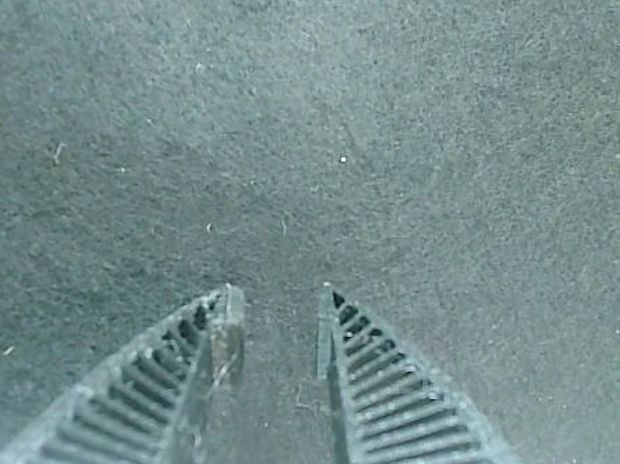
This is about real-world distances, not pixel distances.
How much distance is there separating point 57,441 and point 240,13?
0.10 meters

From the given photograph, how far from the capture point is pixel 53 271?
0.420 ft

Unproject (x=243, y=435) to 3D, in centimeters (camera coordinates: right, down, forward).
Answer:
(-1.4, 4.4, 13.7)

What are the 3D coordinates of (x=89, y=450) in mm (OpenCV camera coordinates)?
(-31, 30, 86)

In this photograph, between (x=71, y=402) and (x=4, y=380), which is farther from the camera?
(x=4, y=380)

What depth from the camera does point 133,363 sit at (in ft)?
0.34

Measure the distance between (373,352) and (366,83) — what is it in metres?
0.07

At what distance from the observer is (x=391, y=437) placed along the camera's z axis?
0.09m

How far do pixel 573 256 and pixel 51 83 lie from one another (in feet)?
0.44

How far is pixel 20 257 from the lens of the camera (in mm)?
126

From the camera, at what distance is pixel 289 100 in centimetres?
14.6

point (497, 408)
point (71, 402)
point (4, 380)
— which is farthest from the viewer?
point (497, 408)

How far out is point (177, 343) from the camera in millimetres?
111

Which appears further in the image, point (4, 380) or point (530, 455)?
point (530, 455)

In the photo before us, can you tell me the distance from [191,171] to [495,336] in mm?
84

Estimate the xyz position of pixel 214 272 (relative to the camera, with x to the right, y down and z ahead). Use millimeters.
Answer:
(-21, 9, 137)

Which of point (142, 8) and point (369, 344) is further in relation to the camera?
point (142, 8)

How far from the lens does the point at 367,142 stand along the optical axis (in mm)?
150

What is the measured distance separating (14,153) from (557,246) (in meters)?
0.13

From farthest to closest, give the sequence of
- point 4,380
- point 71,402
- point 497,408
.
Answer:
point 497,408 > point 4,380 > point 71,402

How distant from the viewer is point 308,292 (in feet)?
0.47

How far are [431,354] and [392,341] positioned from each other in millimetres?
43

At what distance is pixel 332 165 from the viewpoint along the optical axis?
147 millimetres
